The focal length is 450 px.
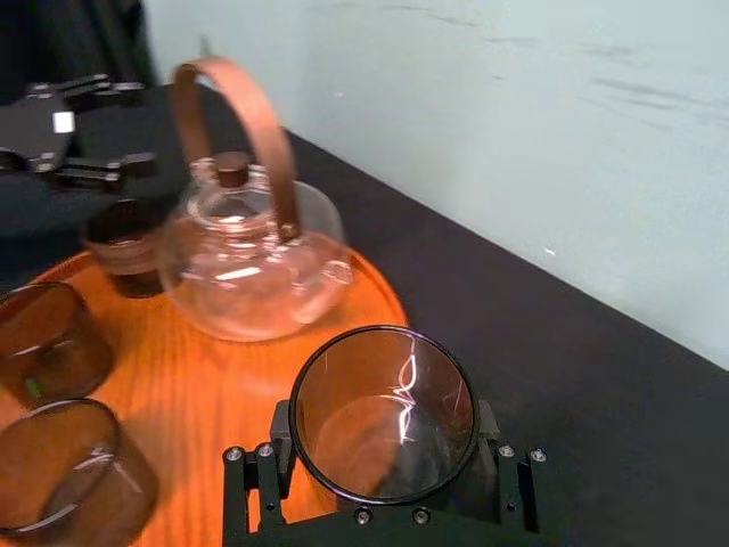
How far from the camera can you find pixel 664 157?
0.949ft

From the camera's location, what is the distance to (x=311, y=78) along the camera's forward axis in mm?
541

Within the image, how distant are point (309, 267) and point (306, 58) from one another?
0.34 metres

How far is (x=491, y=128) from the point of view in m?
0.38

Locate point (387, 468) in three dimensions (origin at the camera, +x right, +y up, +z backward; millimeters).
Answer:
(9, -79, -187)

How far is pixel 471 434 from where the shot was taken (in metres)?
0.16

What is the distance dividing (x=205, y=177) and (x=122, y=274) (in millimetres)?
106

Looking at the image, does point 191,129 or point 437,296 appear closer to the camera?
point 191,129

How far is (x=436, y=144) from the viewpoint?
1.433 ft

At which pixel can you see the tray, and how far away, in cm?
(227, 376), 31.9 cm

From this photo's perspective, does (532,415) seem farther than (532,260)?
No

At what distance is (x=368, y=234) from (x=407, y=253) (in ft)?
0.16

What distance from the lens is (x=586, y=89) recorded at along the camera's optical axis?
0.31m

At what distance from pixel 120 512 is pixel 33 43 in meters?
0.95

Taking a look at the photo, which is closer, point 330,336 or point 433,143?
point 330,336

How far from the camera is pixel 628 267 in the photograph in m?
0.34

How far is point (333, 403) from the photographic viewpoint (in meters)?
0.20

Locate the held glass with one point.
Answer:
(381, 413)

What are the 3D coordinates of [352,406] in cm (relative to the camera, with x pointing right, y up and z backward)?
(-0.7, -5.7, -20.3)
